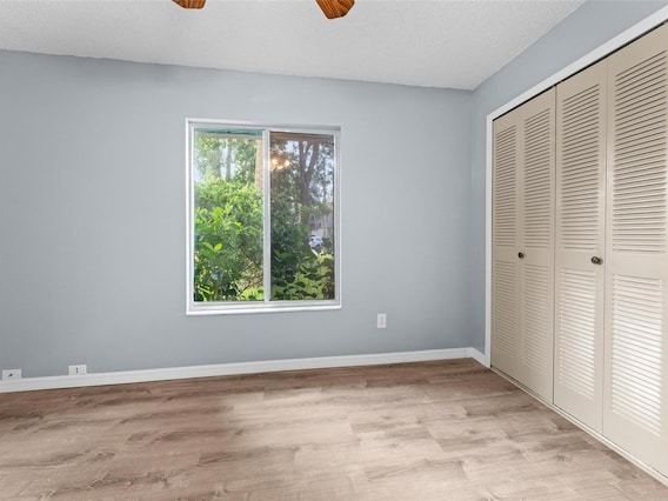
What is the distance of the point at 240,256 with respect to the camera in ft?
10.0

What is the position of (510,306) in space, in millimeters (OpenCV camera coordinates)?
(1372, 433, 2713)

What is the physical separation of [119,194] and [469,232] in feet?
9.64

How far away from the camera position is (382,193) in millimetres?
3095

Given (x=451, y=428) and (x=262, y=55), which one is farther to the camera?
(x=262, y=55)

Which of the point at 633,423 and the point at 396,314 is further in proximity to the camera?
the point at 396,314

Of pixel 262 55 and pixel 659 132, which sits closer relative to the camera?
pixel 659 132

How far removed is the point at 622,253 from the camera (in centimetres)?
178

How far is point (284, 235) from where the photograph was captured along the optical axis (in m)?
3.12

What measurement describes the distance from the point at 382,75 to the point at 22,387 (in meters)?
3.64

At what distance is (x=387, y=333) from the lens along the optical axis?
3.13m

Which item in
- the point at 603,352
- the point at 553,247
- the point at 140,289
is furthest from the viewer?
the point at 140,289

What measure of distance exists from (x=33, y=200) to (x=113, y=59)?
1200mm

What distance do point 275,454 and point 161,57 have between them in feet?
9.20

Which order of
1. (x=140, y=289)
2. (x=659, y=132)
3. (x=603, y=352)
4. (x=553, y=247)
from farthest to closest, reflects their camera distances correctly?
(x=140, y=289) > (x=553, y=247) > (x=603, y=352) > (x=659, y=132)

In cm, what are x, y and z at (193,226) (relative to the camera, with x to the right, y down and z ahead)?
(-116, -20, 294)

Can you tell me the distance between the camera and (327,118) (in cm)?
301

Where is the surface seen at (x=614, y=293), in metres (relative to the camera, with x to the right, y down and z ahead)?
(1.47, 0.23, 1.83)

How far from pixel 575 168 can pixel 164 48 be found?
285 centimetres

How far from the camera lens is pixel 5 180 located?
8.44 ft

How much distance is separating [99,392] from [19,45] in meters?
2.51

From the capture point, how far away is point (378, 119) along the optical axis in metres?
3.07

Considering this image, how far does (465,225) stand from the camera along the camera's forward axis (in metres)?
3.22
